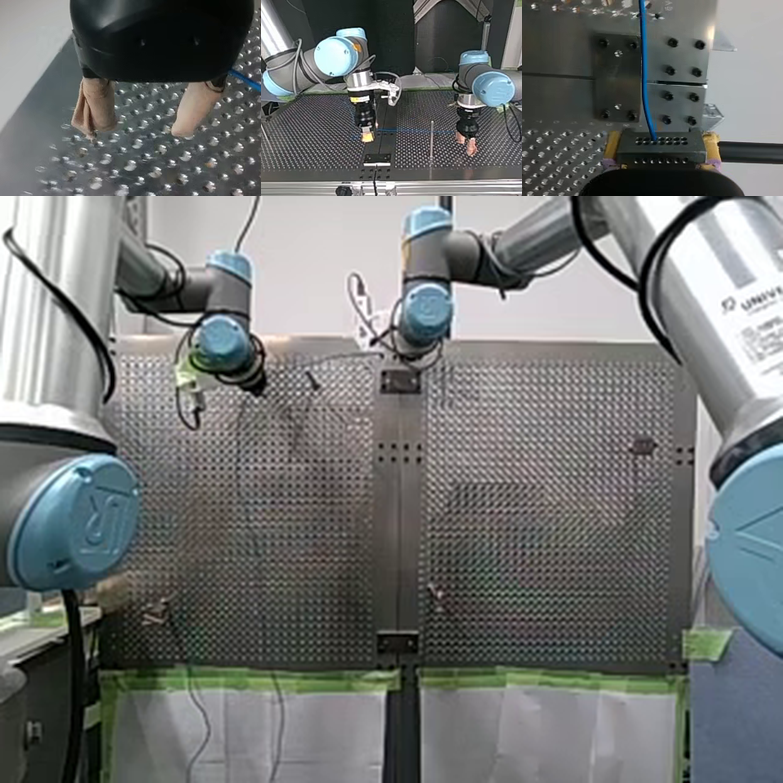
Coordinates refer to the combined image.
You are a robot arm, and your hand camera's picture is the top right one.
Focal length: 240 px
1. Please give distance of the spot at pixel (563, 24) from the bolted holder plate at (616, 80). (Unit: centimeters)
7.7 centimetres
2. Please give distance of the spot at pixel (570, 48) from the spot at pixel (741, 86). (Unit: centimeters)
21.9 centimetres
3. Please give distance of the spot at pixel (549, 154) from the spot at pixel (555, 9). (Unit: centimeters)
16.6 centimetres
4. Please give distance of the spot at pixel (550, 38) from the spot at pixel (555, 83). (Unit: centimeters)
4.9 centimetres
5. Work out how far the bolted holder plate at (616, 80) is from the camera's viewpoint. (Unit: centimeters)
27.1 centimetres
